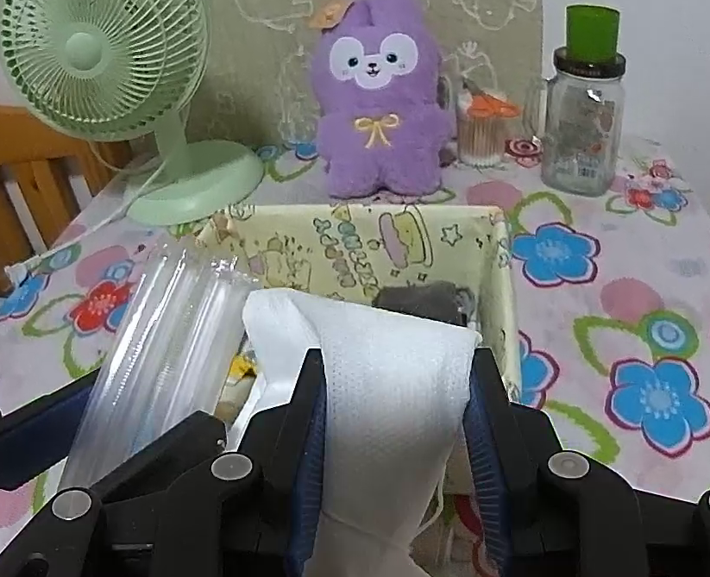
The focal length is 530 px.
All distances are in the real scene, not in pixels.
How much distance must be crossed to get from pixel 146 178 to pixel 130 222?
6.3 centimetres

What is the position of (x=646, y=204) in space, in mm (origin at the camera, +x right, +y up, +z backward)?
(294, 79, -474)

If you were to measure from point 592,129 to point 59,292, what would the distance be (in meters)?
0.541

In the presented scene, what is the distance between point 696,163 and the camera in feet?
1.930

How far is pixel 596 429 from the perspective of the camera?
0.985ft

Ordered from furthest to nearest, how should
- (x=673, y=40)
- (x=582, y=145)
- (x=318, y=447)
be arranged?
(x=673, y=40) → (x=582, y=145) → (x=318, y=447)

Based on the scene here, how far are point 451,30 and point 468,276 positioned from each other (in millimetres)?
341

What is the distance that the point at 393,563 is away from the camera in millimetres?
117

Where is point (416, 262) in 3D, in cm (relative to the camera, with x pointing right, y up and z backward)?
(4.1, 1.7, -35.5)

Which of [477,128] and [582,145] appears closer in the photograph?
[582,145]

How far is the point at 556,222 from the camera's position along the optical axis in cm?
46.9

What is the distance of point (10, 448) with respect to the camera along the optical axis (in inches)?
4.39

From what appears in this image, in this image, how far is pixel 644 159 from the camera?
0.542m

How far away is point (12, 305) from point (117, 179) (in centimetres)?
25.2

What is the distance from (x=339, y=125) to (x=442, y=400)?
17.42 inches

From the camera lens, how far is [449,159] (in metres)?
0.576

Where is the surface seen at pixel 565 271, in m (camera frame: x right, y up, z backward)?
(0.174, 0.012, -0.417)

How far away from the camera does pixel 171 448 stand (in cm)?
11.7

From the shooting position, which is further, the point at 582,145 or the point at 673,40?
the point at 673,40

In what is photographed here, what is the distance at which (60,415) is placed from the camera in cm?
12.6

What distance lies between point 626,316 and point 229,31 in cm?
53.5

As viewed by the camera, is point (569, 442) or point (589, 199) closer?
point (569, 442)

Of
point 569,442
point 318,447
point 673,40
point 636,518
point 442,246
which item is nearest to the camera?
point 636,518
